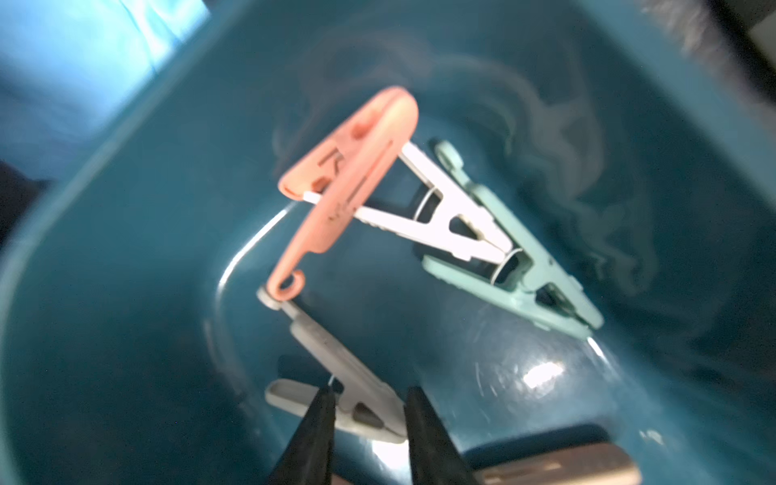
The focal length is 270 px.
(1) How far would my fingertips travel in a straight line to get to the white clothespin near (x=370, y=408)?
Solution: 1.4 cm
